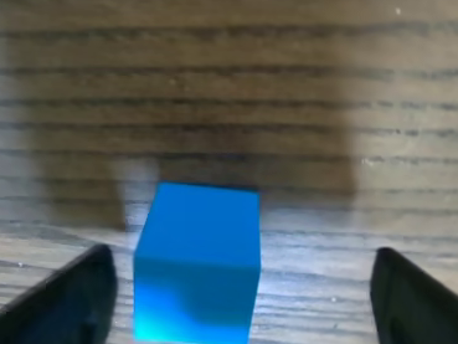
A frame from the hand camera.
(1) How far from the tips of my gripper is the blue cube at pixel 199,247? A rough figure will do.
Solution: It measures 2 centimeters.
